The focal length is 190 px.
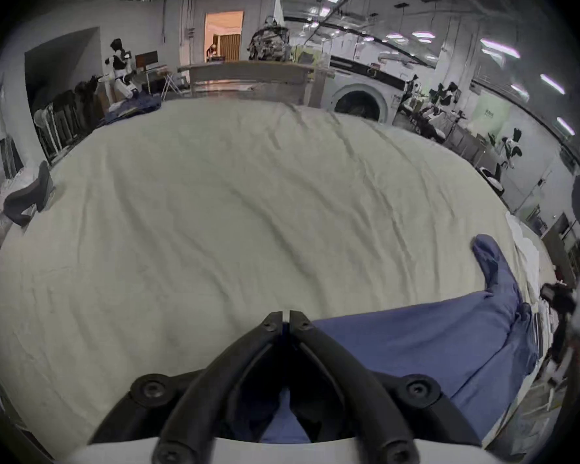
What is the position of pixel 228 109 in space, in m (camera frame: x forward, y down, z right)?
(0.509, -0.407, -0.200)

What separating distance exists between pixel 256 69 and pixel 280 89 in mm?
303

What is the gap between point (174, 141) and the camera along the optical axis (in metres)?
0.331

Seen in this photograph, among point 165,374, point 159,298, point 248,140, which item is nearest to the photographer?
point 165,374

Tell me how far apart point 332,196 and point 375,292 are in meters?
0.161

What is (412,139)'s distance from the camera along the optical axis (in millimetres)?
640

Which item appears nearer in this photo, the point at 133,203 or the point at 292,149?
the point at 133,203

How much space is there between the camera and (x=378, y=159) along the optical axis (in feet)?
1.347

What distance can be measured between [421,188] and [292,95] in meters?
1.130

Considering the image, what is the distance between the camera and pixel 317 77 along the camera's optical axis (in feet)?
2.959

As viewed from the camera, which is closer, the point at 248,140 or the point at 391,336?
the point at 391,336

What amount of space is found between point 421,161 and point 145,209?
2.349 ft

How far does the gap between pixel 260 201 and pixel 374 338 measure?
0.215 m

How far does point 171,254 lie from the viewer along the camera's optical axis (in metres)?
0.184

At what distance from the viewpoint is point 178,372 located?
117 mm

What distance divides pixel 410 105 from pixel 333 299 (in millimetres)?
7206

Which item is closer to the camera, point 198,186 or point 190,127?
point 198,186

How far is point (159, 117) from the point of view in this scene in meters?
0.434

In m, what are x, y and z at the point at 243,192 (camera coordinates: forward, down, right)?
(0.262, -0.057, -0.067)

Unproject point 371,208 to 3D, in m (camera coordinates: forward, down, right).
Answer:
(0.289, -0.038, 0.135)

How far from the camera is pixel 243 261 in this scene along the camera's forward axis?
0.198 meters

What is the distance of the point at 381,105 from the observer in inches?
41.18

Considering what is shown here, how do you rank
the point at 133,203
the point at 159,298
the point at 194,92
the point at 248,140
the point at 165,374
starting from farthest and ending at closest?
the point at 194,92 > the point at 248,140 > the point at 133,203 > the point at 159,298 > the point at 165,374
